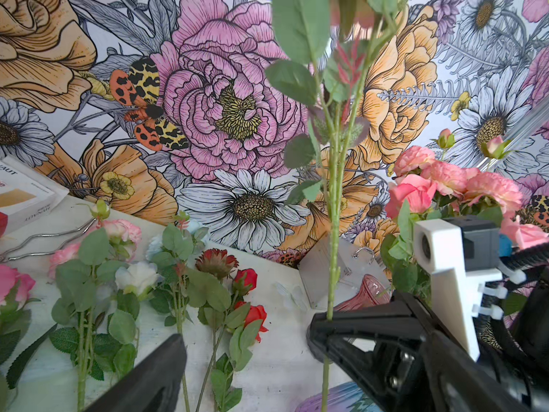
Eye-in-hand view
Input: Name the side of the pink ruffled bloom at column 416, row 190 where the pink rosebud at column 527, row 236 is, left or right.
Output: right
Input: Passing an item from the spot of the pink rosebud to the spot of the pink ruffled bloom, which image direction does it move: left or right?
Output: left
